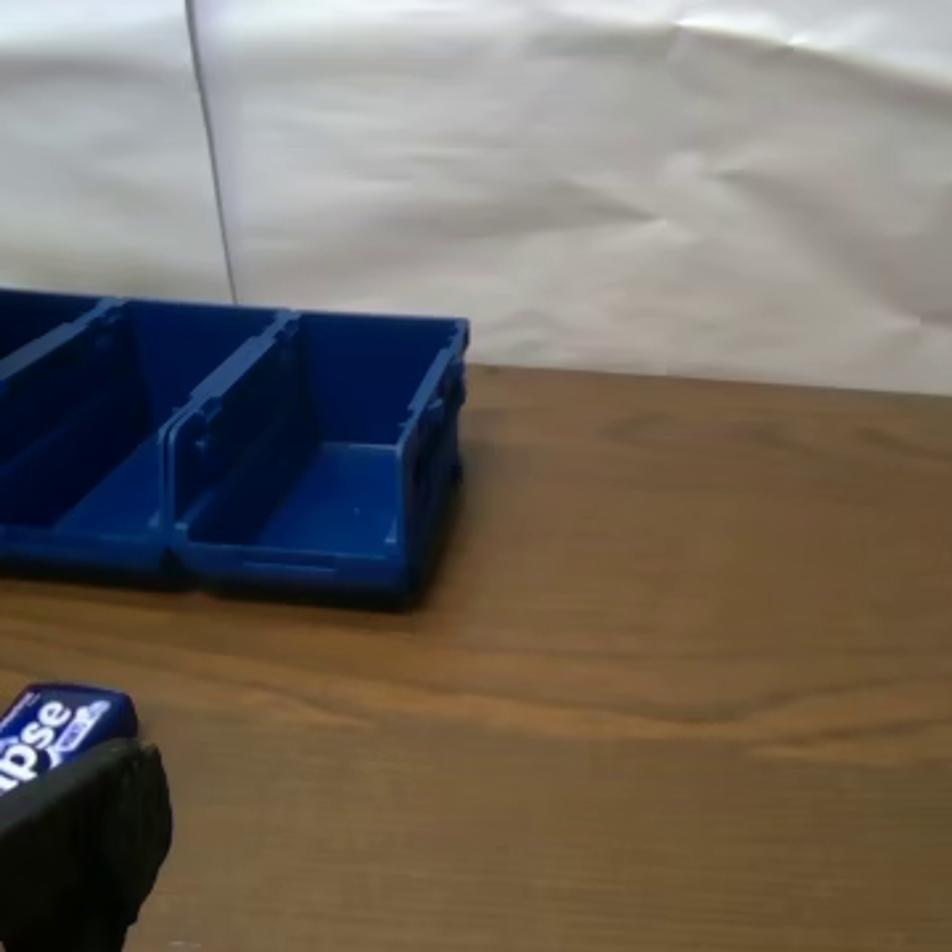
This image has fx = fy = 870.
[request] What's the forward offset of the blue candy pack from the fingertips along the tool axis (mm)?
[reply] 139
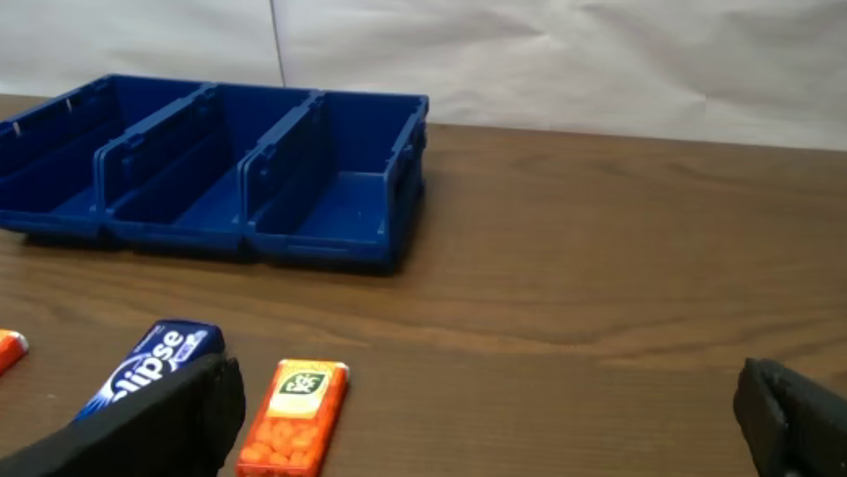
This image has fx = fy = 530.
[request] What's the forward offset of the blue pack at [178, 341] from the fingertips along the tool axis (mm)?
[reply] 139
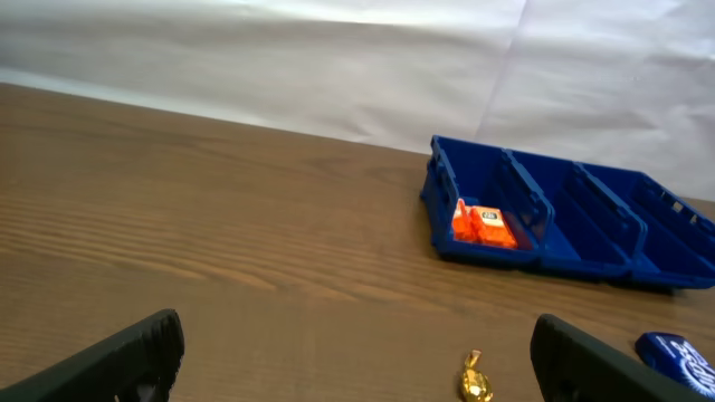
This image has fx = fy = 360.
[request] What's the forward offset of the blue packet from the fingertips along the tool axis (mm)?
[reply] 156
